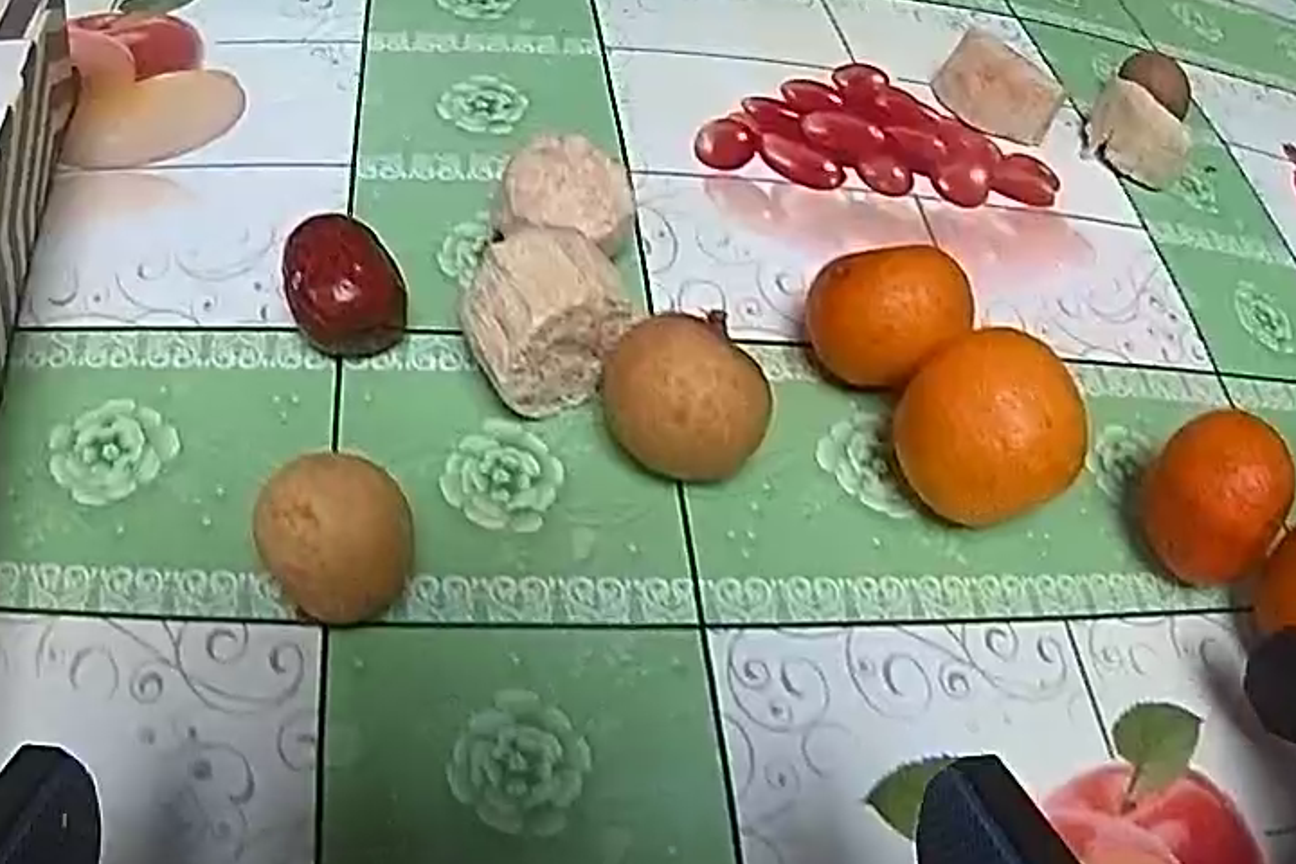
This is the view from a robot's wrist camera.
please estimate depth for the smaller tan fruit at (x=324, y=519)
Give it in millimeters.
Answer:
154
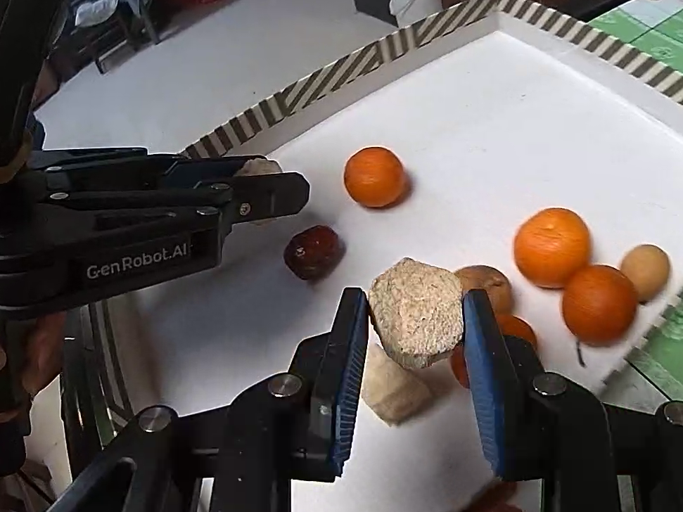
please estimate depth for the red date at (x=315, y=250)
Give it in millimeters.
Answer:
196
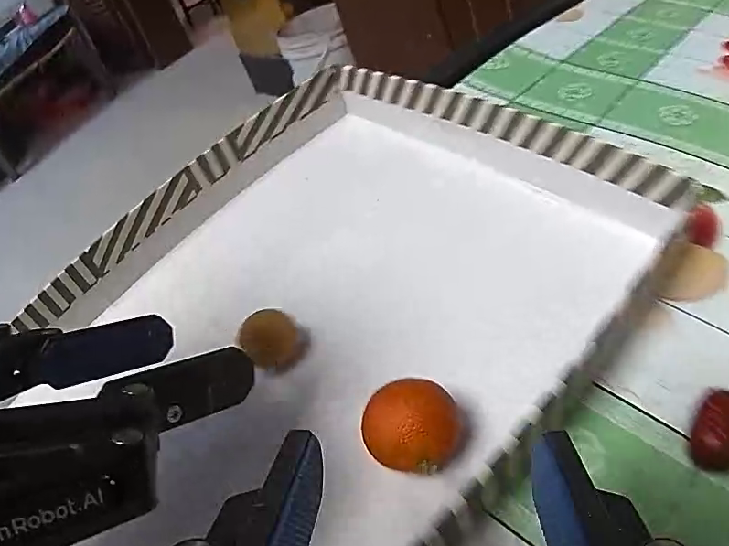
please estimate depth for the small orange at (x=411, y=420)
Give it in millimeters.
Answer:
168
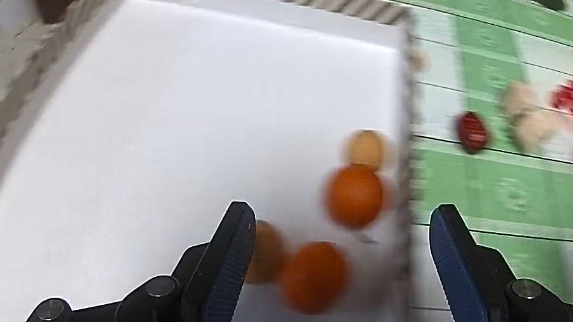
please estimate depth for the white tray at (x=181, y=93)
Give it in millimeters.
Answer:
225
